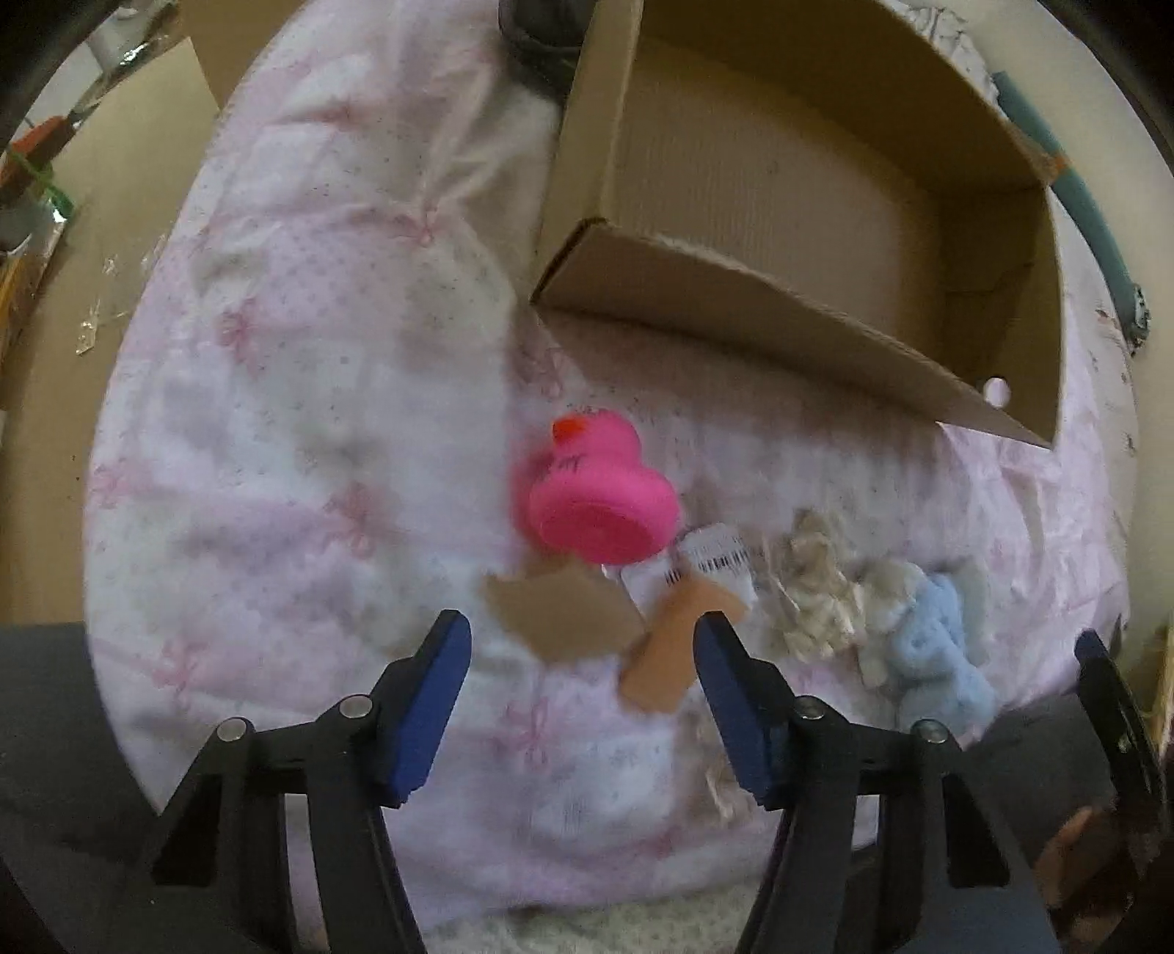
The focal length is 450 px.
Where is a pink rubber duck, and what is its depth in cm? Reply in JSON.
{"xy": [599, 492], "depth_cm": 12.0}
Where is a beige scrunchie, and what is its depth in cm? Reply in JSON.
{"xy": [811, 591], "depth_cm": 16.4}
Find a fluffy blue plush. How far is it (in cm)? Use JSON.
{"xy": [936, 652], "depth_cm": 15.5}
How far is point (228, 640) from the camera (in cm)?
11.4
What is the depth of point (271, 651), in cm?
12.0
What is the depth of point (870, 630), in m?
0.176
